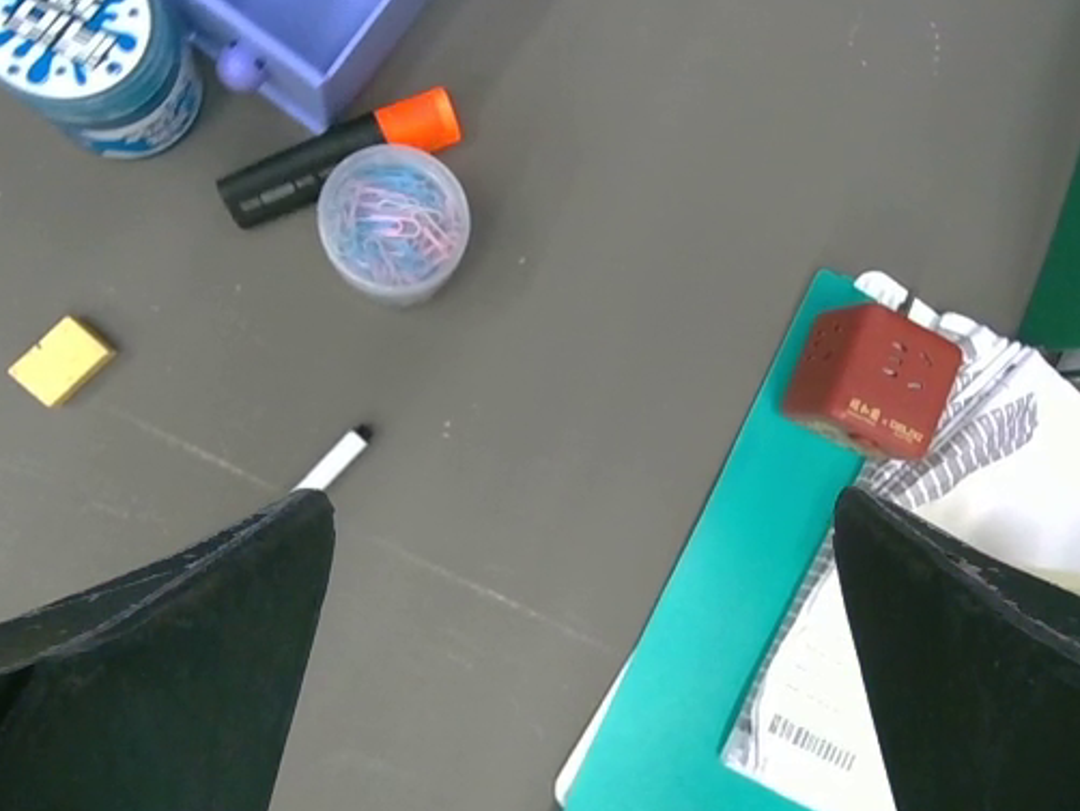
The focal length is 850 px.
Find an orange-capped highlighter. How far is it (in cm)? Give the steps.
Position in the image: (285, 183)
Edge pixels: (226, 205), (453, 110)
Size in the image = √((453 − 226)² + (205 − 110)²) = 246 px
Real size ≈ 10.5 cm
Depth = focal length × real size ÷ size in the image = 850 × 10.5 ÷ 246 = 36.3 cm
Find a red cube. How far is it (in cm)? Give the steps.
Position in the image: (872, 381)
Edge pixels: (804, 351), (943, 408)
Size in the image = √((943 − 804)² + (408 − 351)²) = 150 px
Real size ≈ 6.9 cm
Depth = focal length × real size ÷ size in the image = 850 × 6.9 ÷ 150 = 39.1 cm
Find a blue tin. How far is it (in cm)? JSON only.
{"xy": [65, 22], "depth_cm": 29.2}
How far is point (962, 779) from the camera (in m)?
0.098
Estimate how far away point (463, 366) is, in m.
0.391
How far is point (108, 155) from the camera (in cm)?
35.0
